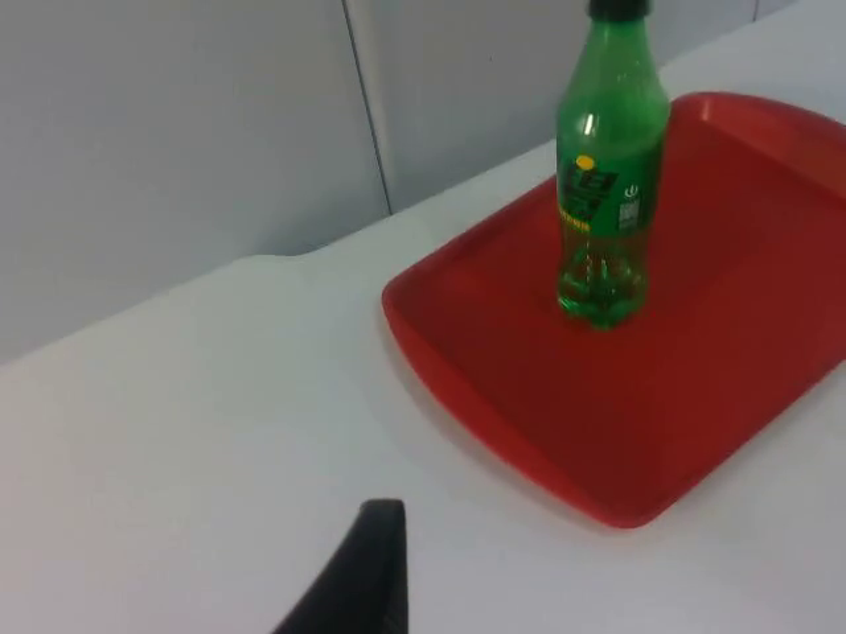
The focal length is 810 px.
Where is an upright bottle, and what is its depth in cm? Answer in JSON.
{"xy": [610, 171], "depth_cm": 45.5}
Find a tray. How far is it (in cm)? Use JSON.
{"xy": [742, 344], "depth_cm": 54.6}
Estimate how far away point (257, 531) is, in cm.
50.5
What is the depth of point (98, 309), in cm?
62.9
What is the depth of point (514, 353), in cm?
56.3
